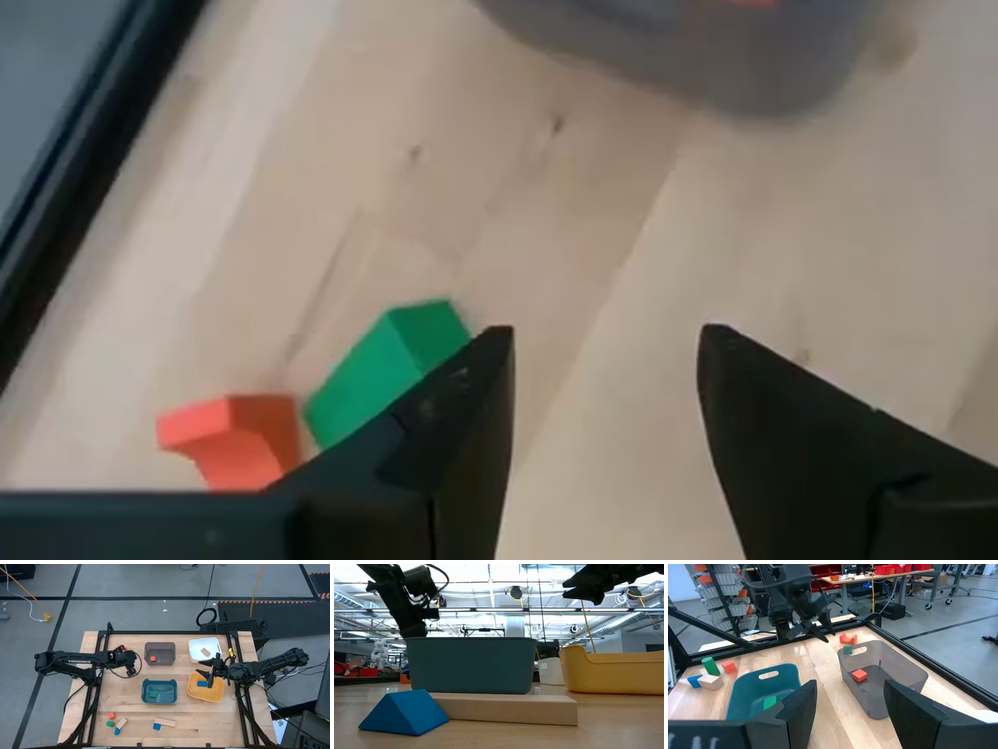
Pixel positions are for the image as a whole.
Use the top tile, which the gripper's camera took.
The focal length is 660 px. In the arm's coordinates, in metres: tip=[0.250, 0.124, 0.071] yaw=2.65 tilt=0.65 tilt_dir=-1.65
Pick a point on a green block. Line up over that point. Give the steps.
Green block: at (383, 367)
Spot straight below the gripper: (667, 383)
Error right in the picture ≈ -0.078 m
Error up in the picture ≈ 0.006 m
Picture right, in the arm's axes = (cos(yaw), sin(yaw)) = (cos(2.65), sin(2.65)) = (-0.882, 0.472)
Picture up, in the arm's axes = (-sin(yaw), cos(yaw)) = (-0.472, -0.882)
Move = error right × picture right + error up × picture up = -0.078 × (-0.882, 0.472) + 0.006 × (-0.472, -0.882) = (0.066, -0.042) m
New position = tip + move = (0.250, 0.124) + (0.066, -0.042) = (0.316, 0.082) m
Distance to move = √(0.066² + (-0.042)²) = 0.078 m
Lined up before moving (within 0.02 m)? 0.078 ≥ 0.02, so no
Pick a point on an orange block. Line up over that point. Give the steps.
Orange block: at (229, 432)
Spot straight below the gripper: (667, 383)
Error right in the picture ≈ -0.125 m
Error up in the picture ≈ -0.012 m
Picture right, in the arm's axes = (cos(yaw), sin(yaw)) = (cos(2.65), sin(2.65)) = (-0.882, 0.472)
Picture up, in the arm's axes = (-sin(yaw), cos(yaw)) = (-0.472, -0.882)
Move = error right × picture right + error up × picture up = -0.125 × (-0.882, 0.472) + (-0.012) × (-0.472, -0.882) = (0.116, -0.048) m
New position = tip + move = (0.250, 0.124) + (0.116, -0.048) = (0.366, 0.076) m
Distance to move = √(0.116² + (-0.048)²) = 0.126 m
Lined up before moving (within 0.02 m)? 0.126 ≥ 0.02, so no
